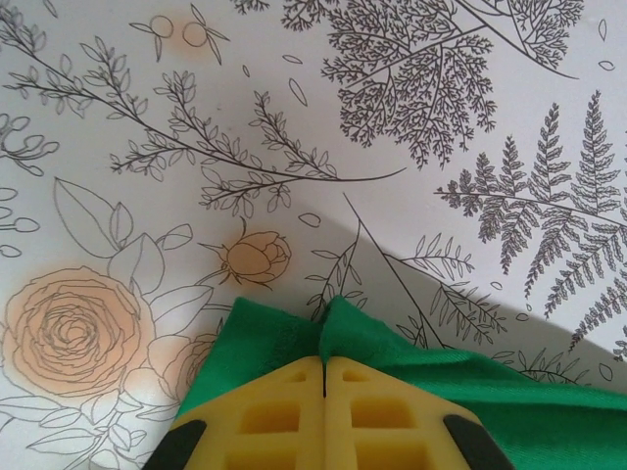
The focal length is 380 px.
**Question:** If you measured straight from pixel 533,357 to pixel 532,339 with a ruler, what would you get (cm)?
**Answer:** It comes to 0.7 cm.

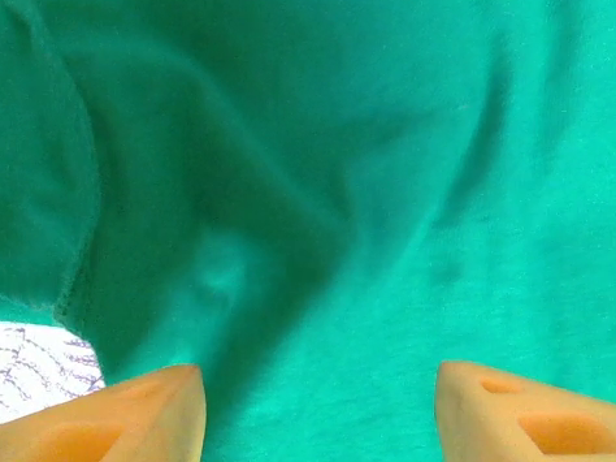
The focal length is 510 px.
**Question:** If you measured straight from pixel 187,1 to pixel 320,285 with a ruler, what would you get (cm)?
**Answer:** It comes to 8.6 cm.

